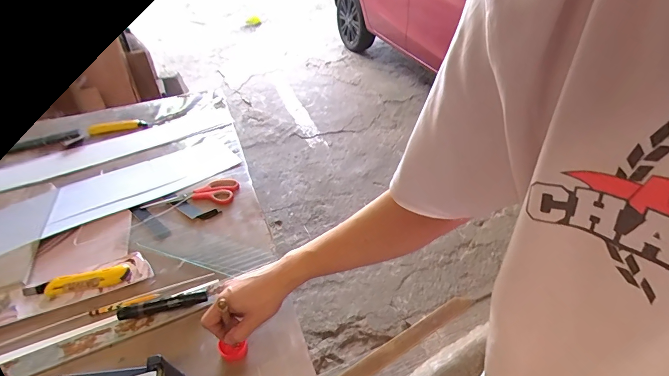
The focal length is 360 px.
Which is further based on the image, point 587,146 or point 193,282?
point 193,282

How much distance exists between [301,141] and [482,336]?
5.154 feet

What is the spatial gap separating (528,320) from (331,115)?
2.411 meters

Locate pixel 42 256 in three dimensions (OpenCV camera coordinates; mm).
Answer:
(-535, 126, 657)

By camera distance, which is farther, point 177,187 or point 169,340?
point 177,187

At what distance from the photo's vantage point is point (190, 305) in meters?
0.582

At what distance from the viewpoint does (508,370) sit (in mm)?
288

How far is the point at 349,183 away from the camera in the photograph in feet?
6.523

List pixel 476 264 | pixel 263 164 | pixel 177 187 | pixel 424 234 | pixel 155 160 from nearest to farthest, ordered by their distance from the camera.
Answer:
pixel 424 234
pixel 177 187
pixel 155 160
pixel 476 264
pixel 263 164

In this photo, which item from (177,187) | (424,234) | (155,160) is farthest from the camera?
(155,160)

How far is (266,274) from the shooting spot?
1.577ft

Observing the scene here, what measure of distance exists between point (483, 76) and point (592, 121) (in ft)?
0.247

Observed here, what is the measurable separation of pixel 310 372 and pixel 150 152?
2.388 ft

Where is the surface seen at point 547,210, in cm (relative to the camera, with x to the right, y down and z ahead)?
(12.9, 1.4, 21.7)

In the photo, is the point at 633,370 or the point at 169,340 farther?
the point at 169,340

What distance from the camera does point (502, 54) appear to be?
0.689 feet

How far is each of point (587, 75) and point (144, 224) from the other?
2.492 ft

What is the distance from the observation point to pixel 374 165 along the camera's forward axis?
2139 millimetres

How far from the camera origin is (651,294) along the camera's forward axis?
0.613 ft

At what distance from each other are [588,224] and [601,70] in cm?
8.6

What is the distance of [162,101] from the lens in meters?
1.133

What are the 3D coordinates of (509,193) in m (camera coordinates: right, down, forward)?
(0.135, 0.004, 0.277)

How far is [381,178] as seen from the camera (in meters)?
2.025
